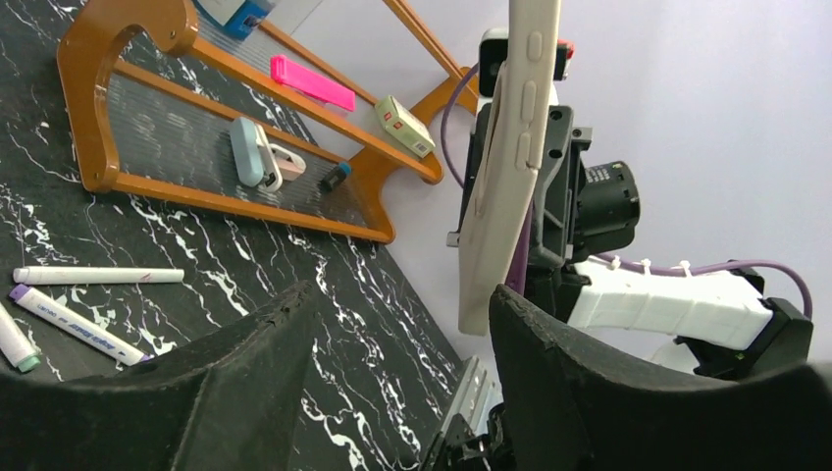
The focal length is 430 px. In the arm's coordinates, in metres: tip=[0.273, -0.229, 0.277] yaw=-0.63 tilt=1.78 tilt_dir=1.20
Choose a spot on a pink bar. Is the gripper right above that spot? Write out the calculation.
Pink bar: at (292, 76)
Spot straight below the gripper: (401, 290)
Error right in the image ≈ -0.081 m
Error up in the image ≈ 0.347 m
Image right, in the arm's axes = (cos(yaw), sin(yaw)) = (cos(-0.63), sin(-0.63)) = (0.808, -0.589)
Image up, in the arm's axes = (-sin(yaw), cos(yaw)) = (0.589, 0.808)
Move = error right * image right + error up * image up = -0.081 * (0.808, -0.589) + 0.347 * (0.589, 0.808) = (0.139, 0.328) m
Target = tip + move = (0.273, -0.229) + (0.139, 0.328) = (0.412, 0.099) m
Distance to move = sqrt(0.139^2 + 0.328^2) = 0.356 m
Lined up (within 0.02 m)? 0.356 >= 0.02, so no
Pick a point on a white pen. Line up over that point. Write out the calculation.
White pen: at (29, 298)
Spot straight below the gripper: (401, 290)
Error right in the image ≈ -0.093 m
Error up in the image ≈ 0.103 m
Image right, in the arm's axes = (cos(yaw), sin(yaw)) = (cos(-0.63), sin(-0.63)) = (0.808, -0.589)
Image up, in the arm's axes = (-sin(yaw), cos(yaw)) = (0.589, 0.808)
Move = error right * image right + error up * image up = -0.093 * (0.808, -0.589) + 0.103 * (0.589, 0.808) = (-0.014, 0.138) m
Target = tip + move = (0.273, -0.229) + (-0.014, 0.138) = (0.259, -0.091) m
Distance to move = sqrt((-0.014)^2 + 0.138^2) = 0.139 m
Lined up already (within 0.02 m)? 0.139 >= 0.02, so no
